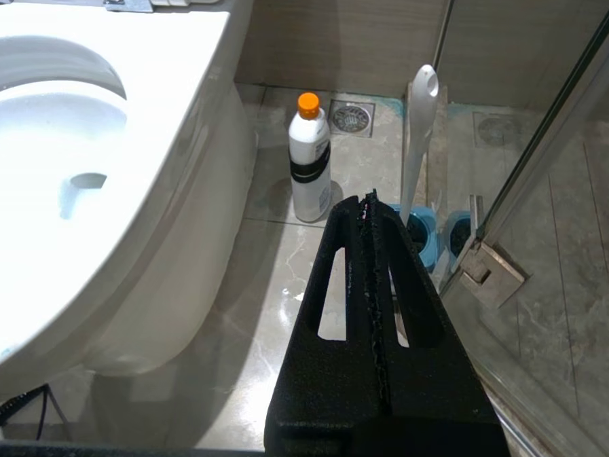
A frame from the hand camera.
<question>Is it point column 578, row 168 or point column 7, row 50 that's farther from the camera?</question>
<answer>point column 7, row 50</answer>
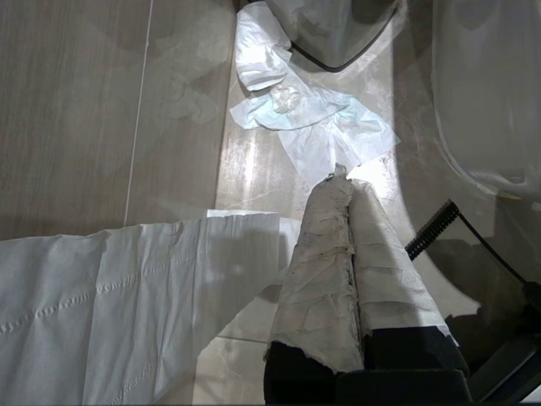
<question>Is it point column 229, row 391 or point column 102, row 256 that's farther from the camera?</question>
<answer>point column 229, row 391</answer>
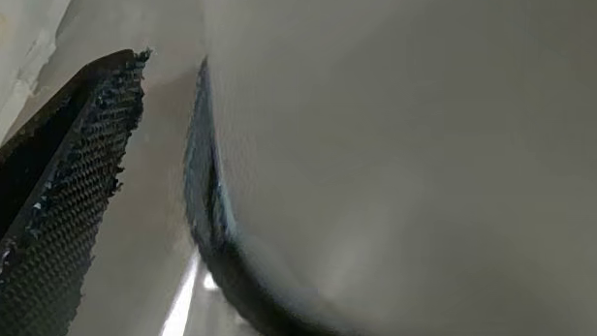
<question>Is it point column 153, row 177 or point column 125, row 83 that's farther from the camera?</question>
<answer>point column 153, row 177</answer>
